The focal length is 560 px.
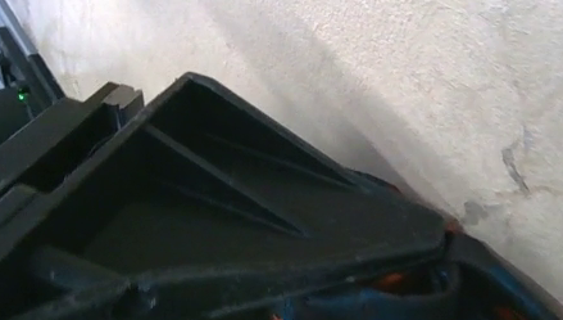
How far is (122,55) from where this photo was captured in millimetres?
347

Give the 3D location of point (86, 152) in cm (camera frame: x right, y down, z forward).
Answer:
(-4.9, -0.1, 15.3)

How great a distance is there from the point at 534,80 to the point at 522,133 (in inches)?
0.50

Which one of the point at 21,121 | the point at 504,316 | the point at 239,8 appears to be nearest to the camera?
the point at 504,316

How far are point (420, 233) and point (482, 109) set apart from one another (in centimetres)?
3.5

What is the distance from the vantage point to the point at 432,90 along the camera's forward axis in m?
0.145

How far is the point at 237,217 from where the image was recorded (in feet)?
0.460

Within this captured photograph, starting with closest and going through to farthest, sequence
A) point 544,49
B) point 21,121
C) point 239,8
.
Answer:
point 544,49, point 239,8, point 21,121

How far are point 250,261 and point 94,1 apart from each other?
27.6 cm

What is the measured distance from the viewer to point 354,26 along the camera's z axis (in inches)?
6.48

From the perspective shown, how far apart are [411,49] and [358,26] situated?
0.85 inches

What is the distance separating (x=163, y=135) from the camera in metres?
0.141

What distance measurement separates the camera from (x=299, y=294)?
13.2 centimetres

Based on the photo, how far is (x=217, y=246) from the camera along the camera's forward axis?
13.3 cm

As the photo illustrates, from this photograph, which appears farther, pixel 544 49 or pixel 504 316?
pixel 504 316

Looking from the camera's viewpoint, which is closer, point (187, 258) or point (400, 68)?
point (187, 258)

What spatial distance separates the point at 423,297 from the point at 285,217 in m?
0.040

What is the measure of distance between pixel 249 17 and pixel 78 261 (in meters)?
0.124

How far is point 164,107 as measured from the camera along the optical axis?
0.146 m

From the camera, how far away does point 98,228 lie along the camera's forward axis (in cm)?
13.3

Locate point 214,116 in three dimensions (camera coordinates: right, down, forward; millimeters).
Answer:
(-17, -11, 155)

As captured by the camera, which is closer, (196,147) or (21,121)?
(196,147)

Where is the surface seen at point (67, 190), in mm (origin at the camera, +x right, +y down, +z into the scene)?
(-44, 7, 123)
